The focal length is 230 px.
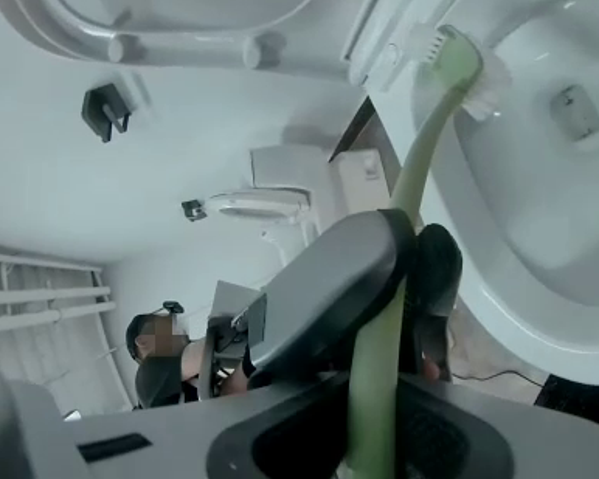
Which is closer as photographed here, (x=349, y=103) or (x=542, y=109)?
(x=542, y=109)

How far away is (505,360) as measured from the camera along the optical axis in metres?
0.574

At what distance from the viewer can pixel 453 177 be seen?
0.909ft

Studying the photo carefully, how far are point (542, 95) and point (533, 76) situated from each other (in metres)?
0.051

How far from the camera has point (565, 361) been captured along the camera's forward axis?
11.2 centimetres

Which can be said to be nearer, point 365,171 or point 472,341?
point 472,341

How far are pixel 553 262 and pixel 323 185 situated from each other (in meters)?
0.966

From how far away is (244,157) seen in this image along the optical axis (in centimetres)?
108.5

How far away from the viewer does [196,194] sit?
1749 millimetres

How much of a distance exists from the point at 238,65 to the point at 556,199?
55.5cm

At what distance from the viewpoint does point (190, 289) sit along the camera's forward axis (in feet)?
9.475

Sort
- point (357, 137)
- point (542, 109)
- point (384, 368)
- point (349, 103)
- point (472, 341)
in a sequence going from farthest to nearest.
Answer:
point (357, 137), point (349, 103), point (472, 341), point (542, 109), point (384, 368)

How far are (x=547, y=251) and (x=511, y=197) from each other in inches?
4.17

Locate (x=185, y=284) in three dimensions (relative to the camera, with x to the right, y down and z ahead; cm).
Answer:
(-142.0, 52.4, 288.7)

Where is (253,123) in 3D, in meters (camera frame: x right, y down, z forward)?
(-0.238, -0.556, 1.117)

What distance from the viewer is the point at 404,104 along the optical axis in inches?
11.95

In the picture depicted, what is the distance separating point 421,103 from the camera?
0.945 feet

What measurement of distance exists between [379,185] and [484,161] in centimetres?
91.8

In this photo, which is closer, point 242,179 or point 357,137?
point 242,179

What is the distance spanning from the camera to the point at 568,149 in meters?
0.224

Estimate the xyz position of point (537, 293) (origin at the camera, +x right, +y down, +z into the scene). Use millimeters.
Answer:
(282, 63, 183)

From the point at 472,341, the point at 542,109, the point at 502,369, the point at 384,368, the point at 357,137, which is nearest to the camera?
the point at 384,368

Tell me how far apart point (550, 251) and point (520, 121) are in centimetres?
23.5
